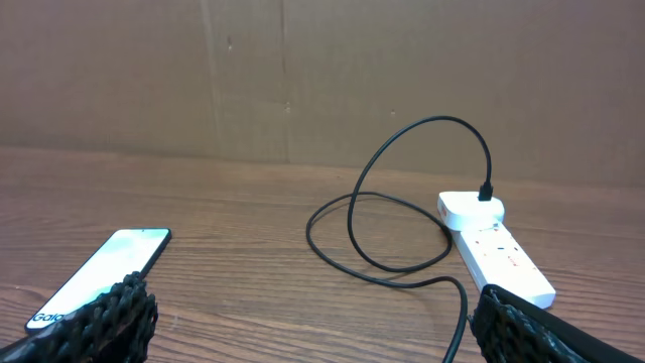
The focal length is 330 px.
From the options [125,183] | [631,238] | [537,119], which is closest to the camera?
[631,238]

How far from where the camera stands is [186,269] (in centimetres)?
37.3

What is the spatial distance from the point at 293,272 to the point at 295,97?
1.123 ft

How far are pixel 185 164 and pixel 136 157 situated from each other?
0.413ft

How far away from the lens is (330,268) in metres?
0.37

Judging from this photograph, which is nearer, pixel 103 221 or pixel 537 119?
pixel 103 221

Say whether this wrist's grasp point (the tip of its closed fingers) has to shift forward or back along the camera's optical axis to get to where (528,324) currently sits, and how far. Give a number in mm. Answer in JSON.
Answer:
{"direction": "back", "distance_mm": 21}

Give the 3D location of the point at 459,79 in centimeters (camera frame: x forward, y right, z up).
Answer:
(53.4, 22.9, 16.6)

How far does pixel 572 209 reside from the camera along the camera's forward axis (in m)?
0.49

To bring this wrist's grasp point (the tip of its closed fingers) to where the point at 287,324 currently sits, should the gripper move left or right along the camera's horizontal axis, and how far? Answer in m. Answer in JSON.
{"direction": "left", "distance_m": 0.030}

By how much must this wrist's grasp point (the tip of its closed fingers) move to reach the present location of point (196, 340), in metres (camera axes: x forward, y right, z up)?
(0.195, -0.110, -0.108)

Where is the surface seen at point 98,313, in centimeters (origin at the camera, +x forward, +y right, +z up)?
(7.1, -4.9, -2.9)

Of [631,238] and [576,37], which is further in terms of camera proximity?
[576,37]

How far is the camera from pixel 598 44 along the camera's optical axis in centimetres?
48.1

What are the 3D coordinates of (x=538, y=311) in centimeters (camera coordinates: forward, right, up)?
(7.5, 5.1, -3.0)

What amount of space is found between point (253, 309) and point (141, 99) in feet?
1.74

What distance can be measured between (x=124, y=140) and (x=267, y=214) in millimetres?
438

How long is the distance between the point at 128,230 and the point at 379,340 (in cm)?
34.3

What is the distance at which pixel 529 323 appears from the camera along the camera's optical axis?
0.07 meters

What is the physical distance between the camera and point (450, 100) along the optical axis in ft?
1.80

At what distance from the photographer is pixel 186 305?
326mm

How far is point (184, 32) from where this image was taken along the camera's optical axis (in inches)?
22.92

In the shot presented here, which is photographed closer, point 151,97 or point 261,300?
point 261,300

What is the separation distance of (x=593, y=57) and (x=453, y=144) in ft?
0.76

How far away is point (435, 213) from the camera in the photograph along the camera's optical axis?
48.0 centimetres

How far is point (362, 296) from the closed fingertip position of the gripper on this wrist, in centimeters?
25.8

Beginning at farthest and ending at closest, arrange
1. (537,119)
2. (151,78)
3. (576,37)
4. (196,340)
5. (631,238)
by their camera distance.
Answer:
(151,78)
(537,119)
(576,37)
(631,238)
(196,340)
